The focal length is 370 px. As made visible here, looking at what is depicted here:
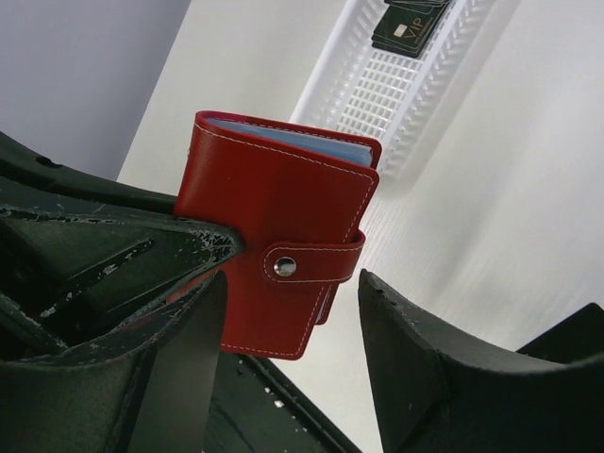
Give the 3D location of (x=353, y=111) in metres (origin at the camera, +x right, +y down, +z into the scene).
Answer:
(0.050, -0.115, 0.361)

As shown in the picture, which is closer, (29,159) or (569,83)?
(29,159)

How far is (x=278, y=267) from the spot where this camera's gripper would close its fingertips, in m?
0.012

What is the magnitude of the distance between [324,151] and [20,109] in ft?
1.898

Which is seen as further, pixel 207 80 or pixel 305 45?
pixel 207 80

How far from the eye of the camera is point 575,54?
0.873ft

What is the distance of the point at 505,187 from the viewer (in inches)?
11.04

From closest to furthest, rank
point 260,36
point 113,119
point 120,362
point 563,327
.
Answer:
point 120,362 < point 563,327 < point 260,36 < point 113,119

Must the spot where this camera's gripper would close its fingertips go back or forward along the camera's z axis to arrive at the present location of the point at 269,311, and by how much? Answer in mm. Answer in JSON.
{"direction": "forward", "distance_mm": 21}

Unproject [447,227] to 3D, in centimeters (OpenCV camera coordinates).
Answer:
(11.9, -0.1, 30.0)

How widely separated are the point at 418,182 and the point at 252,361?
9.82 inches

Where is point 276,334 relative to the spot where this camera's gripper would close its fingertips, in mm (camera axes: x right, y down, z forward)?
(-8, 29, 26)

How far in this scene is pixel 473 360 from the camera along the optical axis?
0.067 meters

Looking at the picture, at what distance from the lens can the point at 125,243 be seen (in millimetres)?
142

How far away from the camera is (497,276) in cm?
27.6

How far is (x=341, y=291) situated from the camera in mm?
347

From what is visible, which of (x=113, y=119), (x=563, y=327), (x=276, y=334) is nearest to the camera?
(x=276, y=334)

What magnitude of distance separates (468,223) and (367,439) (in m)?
0.201

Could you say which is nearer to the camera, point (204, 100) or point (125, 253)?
point (125, 253)

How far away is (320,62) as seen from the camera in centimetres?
34.1

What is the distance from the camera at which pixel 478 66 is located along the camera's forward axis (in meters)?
0.303

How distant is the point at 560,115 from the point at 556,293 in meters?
0.128

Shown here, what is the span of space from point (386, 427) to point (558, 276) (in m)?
0.218

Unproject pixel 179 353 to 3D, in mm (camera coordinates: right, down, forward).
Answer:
(-29, 30, 88)

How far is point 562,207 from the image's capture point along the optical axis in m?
0.259

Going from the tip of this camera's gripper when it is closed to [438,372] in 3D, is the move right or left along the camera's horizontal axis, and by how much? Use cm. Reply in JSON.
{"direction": "right", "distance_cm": 2.9}

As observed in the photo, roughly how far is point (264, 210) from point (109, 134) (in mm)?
595
